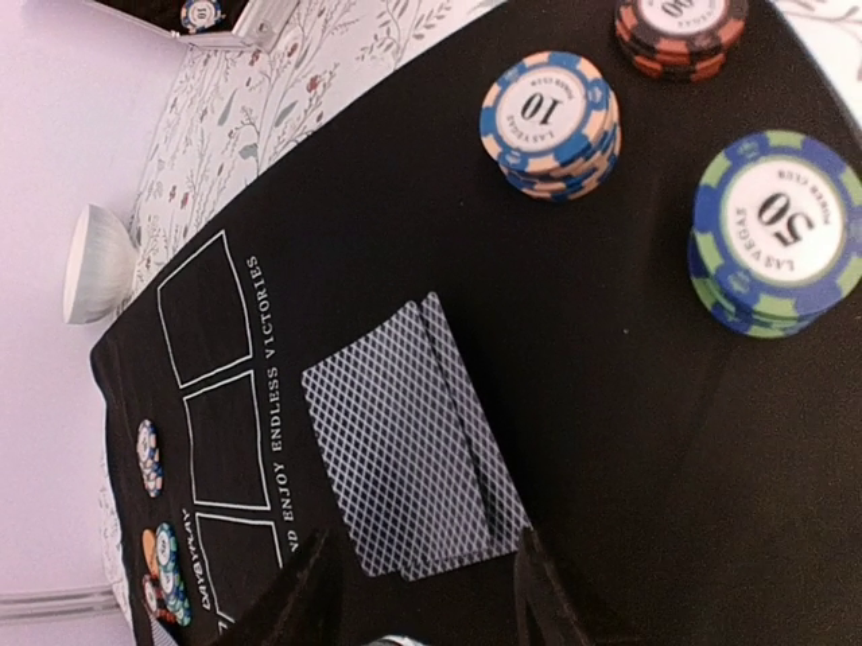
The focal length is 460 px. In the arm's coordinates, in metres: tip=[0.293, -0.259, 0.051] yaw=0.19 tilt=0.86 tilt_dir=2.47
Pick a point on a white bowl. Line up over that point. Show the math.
White bowl: pixel (103, 255)
Going straight down, the gripper lands at: (512, 512)
Error right in the image ≈ -0.373 m
Error up in the image ≈ 0.152 m
Image right, in the arm's axes = (cos(yaw), sin(yaw)) = (cos(0.19), sin(0.19)) = (0.982, 0.189)
Image up, in the arm's axes = (-sin(yaw), cos(yaw)) = (-0.189, 0.982)
Move = error right × image right + error up × image up = -0.373 × (0.982, 0.189) + 0.152 × (-0.189, 0.982) = (-0.395, 0.079) m
New position = tip + move = (0.293, -0.259) + (-0.395, 0.079) = (-0.102, -0.180) m
Length of the move = √((-0.395)² + 0.079²) = 0.403 m
Lined up already (within 0.02 m)? 0.403 ≥ 0.02, so no
